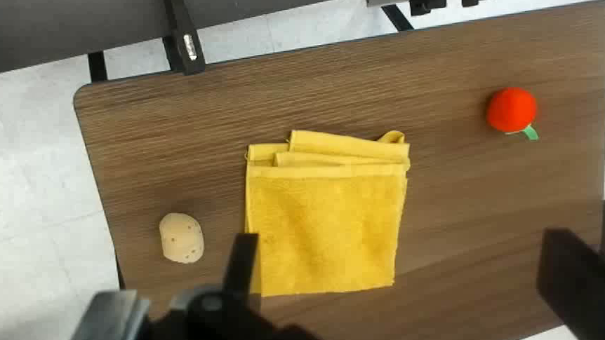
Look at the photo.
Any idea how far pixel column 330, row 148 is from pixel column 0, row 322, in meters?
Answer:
About 1.141 m
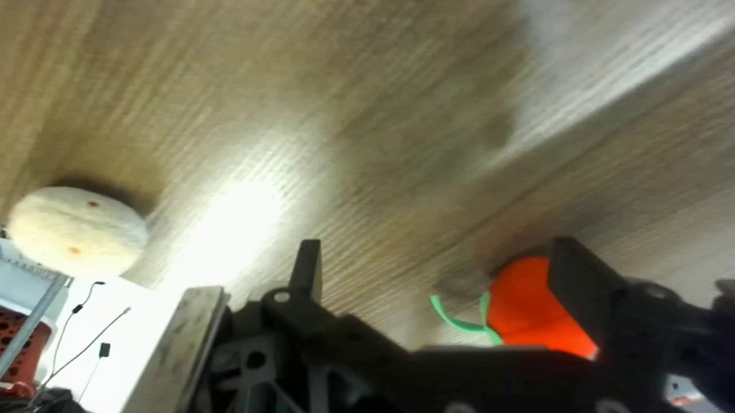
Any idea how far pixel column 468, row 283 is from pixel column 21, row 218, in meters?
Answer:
About 0.205 m
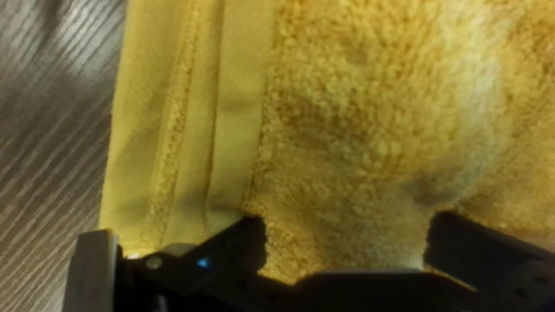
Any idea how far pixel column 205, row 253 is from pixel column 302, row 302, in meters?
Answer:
About 0.039 m
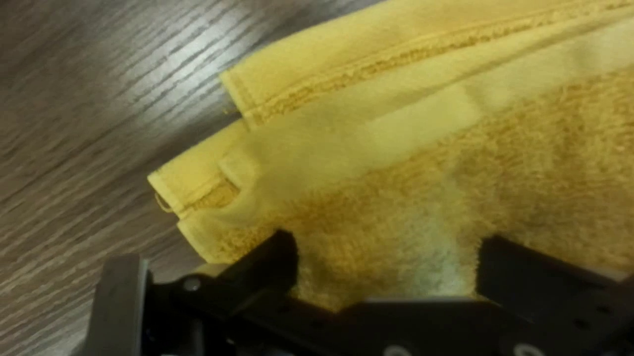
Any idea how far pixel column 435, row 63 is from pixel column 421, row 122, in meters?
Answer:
About 0.020 m
